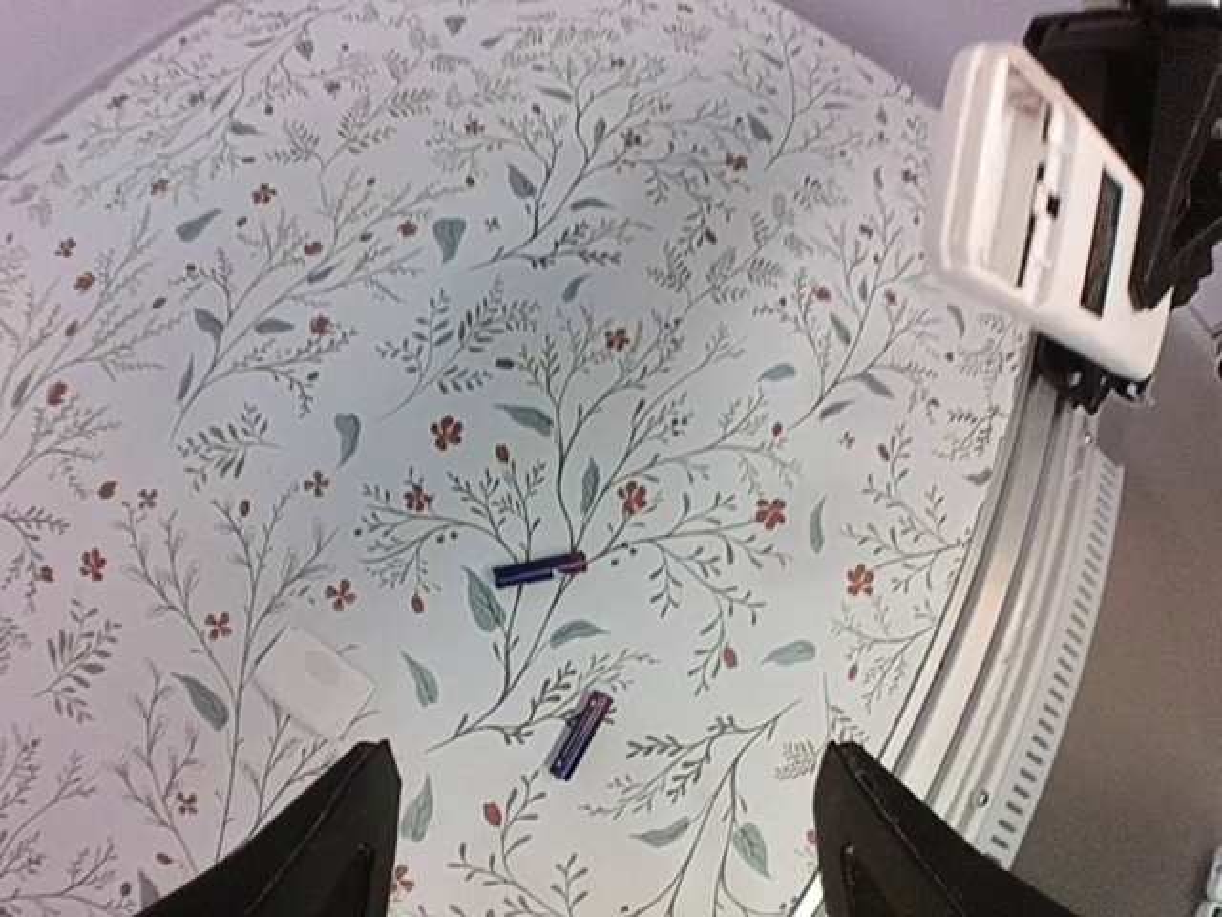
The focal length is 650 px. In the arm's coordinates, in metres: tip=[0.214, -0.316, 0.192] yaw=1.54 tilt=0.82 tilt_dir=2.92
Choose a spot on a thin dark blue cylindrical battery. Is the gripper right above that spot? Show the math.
Thin dark blue cylindrical battery: pixel (583, 726)
Where the gripper would land: (520, 720)
Offset right in the picture ~ 0.027 m
Offset up in the picture ~ -0.002 m
Picture right, in the arm's axes = (cos(yaw), sin(yaw)) = (cos(1.54), sin(1.54)) = (0.031, 1.000)
Picture up, in the arm's axes = (-sin(yaw), cos(yaw)) = (-1.000, 0.031)
Move = offset right * picture right + offset up * picture up = 0.027 * (0.031, 1.000) + (-0.002) * (-1.000, 0.031) = (0.003, 0.027) m
Goal = tip + move = (0.214, -0.316) + (0.003, 0.027) = (0.217, -0.289) m
Distance to move = sqrt(0.003**2 + 0.027**2) = 0.027 m
Lined up (within 0.02 m)? 0.027 >= 0.02, so no
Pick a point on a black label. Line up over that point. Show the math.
Black label: pixel (1096, 277)
Where the gripper would land: (520, 720)
Offset right in the picture ~ 0.120 m
Offset up in the picture ~ 0.102 m
Picture right, in the arm's axes = (cos(yaw), sin(yaw)) = (cos(1.54), sin(1.54)) = (0.031, 1.000)
Picture up, in the arm's axes = (-sin(yaw), cos(yaw)) = (-1.000, 0.031)
Move = offset right * picture right + offset up * picture up = 0.120 * (0.031, 1.000) + 0.102 * (-1.000, 0.031) = (-0.098, 0.123) m
Goal = tip + move = (0.214, -0.316) + (-0.098, 0.123) = (0.116, -0.193) m
Distance to move = sqrt((-0.098)**2 + 0.123**2) = 0.157 m
Already lined up (within 0.02 m)? 0.157 >= 0.02, so no
